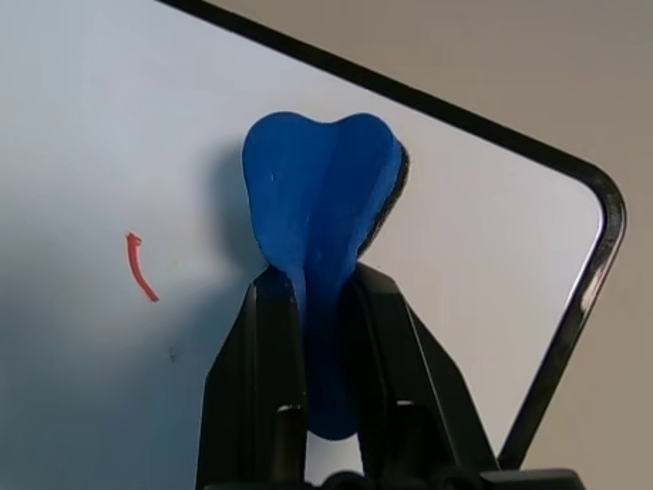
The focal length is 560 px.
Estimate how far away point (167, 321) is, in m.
0.183
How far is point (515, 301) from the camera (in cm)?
17.7
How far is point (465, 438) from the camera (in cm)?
8.3
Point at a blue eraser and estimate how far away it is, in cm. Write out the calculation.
Position in the image: (320, 214)
Endpoints: (325, 123), (325, 438)
Apparent span = 438 − 123 = 315 px
Actual span ≈ 7.9 cm
Distance = focal length × actual span / apparent span = 560 × 7.9 / 315 = 14.0 cm
